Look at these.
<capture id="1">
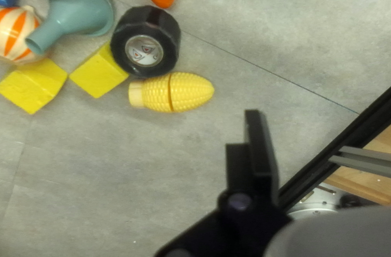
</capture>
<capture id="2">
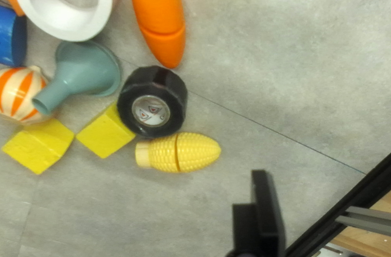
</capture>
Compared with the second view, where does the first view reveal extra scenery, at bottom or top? bottom
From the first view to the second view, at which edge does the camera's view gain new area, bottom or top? top
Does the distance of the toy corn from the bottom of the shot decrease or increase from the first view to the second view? decrease
